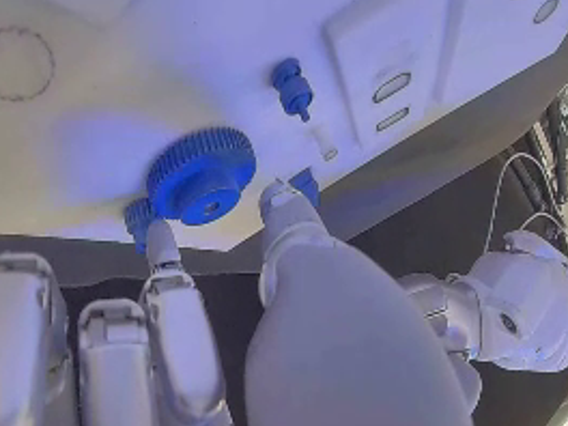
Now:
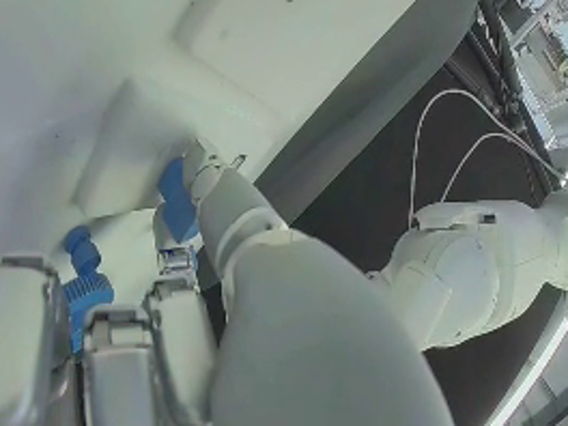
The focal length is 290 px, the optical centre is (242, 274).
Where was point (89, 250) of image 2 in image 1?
[308, 84]
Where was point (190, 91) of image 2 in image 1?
[437, 10]
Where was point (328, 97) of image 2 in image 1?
[455, 111]
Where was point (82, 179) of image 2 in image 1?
[353, 5]
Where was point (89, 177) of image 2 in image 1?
[360, 7]
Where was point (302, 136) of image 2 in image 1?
[420, 138]
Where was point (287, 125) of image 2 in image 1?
[428, 113]
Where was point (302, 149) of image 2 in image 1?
[410, 153]
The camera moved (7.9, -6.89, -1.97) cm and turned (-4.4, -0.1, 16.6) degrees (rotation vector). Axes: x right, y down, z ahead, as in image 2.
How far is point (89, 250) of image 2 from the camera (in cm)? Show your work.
In image 1: (308, 84)
Lens distortion: too large to triangulate
Depth by eye ≈ 12.5 cm
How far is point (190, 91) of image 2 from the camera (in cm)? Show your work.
In image 1: (437, 10)
Lens distortion: too large to triangulate
Depth by eye ≈ 10.7 cm
